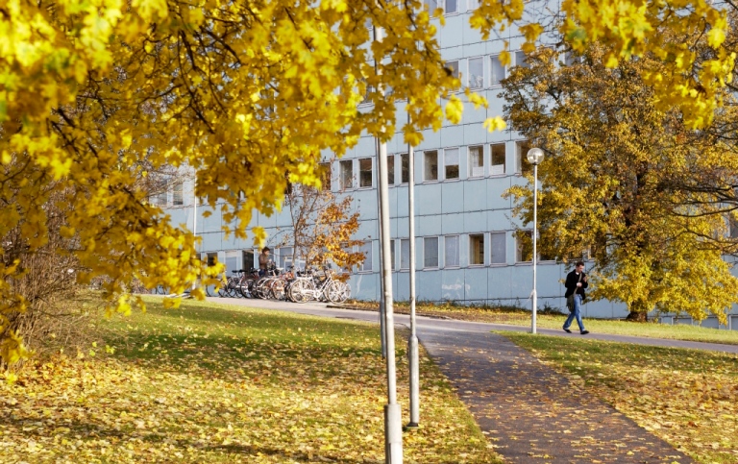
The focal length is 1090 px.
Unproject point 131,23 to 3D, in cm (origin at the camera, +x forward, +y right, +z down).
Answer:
(426, -93, -81)

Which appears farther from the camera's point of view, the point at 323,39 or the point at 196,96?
the point at 196,96

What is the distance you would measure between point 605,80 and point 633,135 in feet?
7.16

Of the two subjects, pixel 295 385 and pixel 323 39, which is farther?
pixel 295 385

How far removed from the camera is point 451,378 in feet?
51.4

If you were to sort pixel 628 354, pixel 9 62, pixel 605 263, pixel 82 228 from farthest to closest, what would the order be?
pixel 605 263 > pixel 628 354 > pixel 82 228 > pixel 9 62

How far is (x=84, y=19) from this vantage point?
386 cm

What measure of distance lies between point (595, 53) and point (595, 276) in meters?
7.52

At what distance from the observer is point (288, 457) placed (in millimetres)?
9477

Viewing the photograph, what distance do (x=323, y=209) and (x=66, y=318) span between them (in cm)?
3080

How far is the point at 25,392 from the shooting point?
1256 centimetres

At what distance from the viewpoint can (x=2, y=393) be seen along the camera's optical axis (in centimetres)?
1240

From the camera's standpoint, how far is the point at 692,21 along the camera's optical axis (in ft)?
21.7

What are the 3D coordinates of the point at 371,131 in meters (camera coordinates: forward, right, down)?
(5.62, 0.01, -0.52)

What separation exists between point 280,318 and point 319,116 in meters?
21.3

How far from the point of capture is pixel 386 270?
30.2 ft

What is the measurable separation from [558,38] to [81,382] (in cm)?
2711

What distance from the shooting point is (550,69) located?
3816 cm

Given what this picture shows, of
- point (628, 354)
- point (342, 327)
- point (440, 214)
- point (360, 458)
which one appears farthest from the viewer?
point (440, 214)

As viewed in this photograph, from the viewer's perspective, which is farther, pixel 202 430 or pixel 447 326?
pixel 447 326

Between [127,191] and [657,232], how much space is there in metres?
23.3

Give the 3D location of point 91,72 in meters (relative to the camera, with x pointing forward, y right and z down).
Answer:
(6.75, -1.71, -0.98)

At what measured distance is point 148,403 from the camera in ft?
40.5
